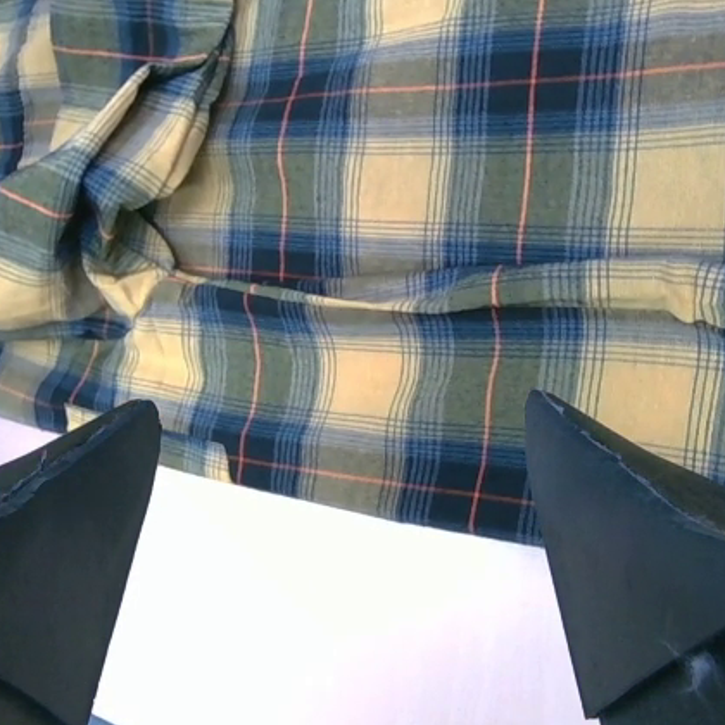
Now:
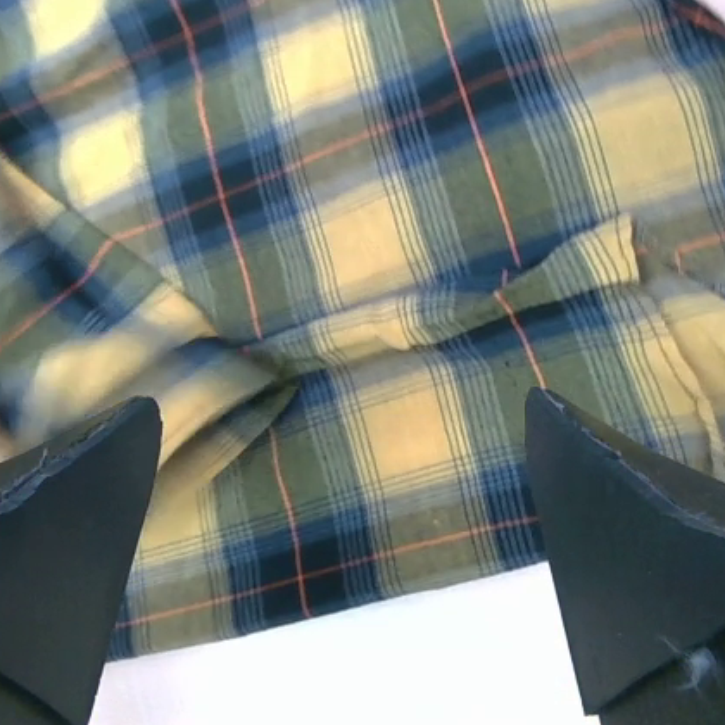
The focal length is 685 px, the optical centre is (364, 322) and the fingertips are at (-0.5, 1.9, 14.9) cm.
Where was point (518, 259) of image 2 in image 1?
out of view
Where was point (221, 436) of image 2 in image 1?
[442, 332]
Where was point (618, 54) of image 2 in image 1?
out of view
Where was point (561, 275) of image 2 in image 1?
out of view
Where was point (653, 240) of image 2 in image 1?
out of view
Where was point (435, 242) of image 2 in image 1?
out of view
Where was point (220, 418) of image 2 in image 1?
[446, 313]
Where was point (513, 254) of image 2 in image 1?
out of view
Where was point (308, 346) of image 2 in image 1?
[574, 277]
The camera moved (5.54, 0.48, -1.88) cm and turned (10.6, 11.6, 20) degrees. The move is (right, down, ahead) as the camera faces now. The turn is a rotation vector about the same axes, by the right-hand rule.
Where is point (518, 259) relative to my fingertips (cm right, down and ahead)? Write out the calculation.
In image 1: out of view, so can't triangulate
Depth by eye ~ 30.8 cm
Right of the camera = (x - centre x) * depth / focal length = (518 - 364) * 30.8 / 685 = 6.9 cm
Down from the camera = (y - centre y) * depth / focal length = (259 - 322) * 30.8 / 685 = -2.8 cm
Offset = (right, down, depth) - fingertips = (6.9, -2.8, 30.8) - (-0.5, 1.9, 14.9) = (7.4, -4.7, 15.9) cm
If I closed now, would that point be between the fingertips? no
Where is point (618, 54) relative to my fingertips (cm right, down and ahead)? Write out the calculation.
In image 1: out of view, so can't triangulate
Depth by eye ~ 30.9 cm
Right of the camera ~ 11.6 cm
Down from the camera ~ -12.2 cm
Offset = (right, down, depth) - fingertips = (11.6, -12.2, 30.9) - (-0.5, 1.9, 14.9) = (12.1, -14.1, 16.0) cm
If I closed now, would that point be between the fingertips? no
